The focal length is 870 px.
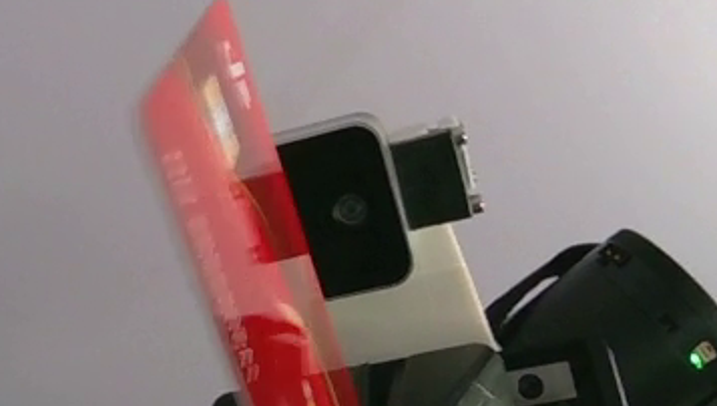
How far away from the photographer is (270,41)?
0.662 metres

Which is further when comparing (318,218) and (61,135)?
(61,135)

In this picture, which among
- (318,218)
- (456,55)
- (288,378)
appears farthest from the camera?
(456,55)

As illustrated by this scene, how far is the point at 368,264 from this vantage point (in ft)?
0.714

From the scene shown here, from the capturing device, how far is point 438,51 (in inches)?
26.17

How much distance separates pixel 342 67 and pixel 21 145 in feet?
0.866

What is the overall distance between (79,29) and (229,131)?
603 mm

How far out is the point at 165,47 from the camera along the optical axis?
662 mm

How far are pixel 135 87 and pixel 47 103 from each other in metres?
0.074

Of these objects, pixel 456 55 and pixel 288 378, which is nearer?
pixel 288 378

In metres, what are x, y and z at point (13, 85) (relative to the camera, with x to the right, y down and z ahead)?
(-0.278, -0.094, 0.663)

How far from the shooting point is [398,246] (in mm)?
216

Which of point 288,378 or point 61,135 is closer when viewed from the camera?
point 288,378

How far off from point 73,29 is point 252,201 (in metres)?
0.606

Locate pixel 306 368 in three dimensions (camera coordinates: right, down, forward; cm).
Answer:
(-0.7, 2.1, 11.3)

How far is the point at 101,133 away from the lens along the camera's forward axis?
66.8 cm

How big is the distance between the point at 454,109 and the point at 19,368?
1.329 ft

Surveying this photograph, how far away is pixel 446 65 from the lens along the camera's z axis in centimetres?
66.6

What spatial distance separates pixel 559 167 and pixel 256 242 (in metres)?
0.593

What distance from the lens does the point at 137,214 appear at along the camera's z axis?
26.58 inches

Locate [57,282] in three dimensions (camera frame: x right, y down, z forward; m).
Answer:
(-0.244, 0.064, 0.680)

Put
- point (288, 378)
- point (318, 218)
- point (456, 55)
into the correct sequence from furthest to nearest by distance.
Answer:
point (456, 55) > point (318, 218) > point (288, 378)

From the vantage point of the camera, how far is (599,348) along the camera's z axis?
0.717ft
